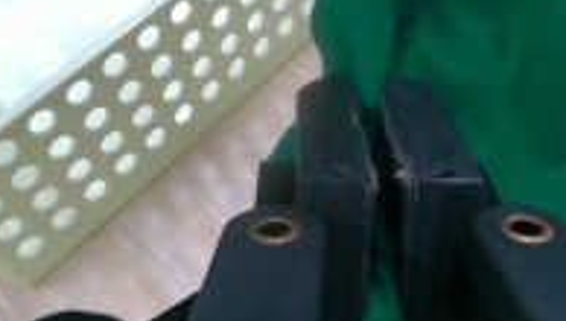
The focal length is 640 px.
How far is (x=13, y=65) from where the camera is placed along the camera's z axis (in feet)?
1.062

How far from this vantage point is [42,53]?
32.5 centimetres

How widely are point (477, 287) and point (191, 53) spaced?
0.604 feet

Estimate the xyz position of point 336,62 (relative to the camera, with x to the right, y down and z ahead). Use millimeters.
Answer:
(11, -19, 124)

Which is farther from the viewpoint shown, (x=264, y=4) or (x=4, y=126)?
(x=264, y=4)

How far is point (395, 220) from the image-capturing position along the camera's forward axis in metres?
0.086

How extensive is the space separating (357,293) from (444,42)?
0.087 metres

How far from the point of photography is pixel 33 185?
0.717 feet

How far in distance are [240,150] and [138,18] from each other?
83 mm

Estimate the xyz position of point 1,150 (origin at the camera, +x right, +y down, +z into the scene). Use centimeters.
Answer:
(-8.7, -0.4, 19.9)

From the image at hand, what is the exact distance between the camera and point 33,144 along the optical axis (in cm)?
20.7

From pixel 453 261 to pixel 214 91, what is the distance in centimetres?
19.6

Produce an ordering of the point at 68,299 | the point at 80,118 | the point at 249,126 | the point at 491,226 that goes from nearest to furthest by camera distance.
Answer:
the point at 491,226 → the point at 80,118 → the point at 68,299 → the point at 249,126

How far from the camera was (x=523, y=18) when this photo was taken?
14.8cm

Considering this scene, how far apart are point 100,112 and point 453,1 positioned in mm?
129

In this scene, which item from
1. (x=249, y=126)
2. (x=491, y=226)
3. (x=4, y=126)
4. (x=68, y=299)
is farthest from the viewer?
(x=249, y=126)

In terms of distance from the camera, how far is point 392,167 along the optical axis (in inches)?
3.42

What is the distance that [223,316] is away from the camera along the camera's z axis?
0.194ft

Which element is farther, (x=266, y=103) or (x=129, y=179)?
(x=266, y=103)

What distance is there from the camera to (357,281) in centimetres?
8.2

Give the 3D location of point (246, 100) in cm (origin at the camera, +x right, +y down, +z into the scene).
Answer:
(-1.6, -2.7, 28.6)

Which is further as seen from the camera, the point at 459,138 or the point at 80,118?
the point at 80,118
